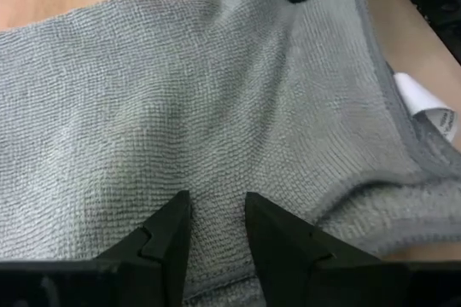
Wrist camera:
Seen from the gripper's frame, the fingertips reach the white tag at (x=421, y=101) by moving 83 mm right, 39 mm up and 16 mm forward.
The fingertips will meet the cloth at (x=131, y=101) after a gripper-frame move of 38 mm left, 36 mm up and 28 mm forward.
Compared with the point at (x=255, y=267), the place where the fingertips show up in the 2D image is higher.
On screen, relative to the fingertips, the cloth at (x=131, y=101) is higher.
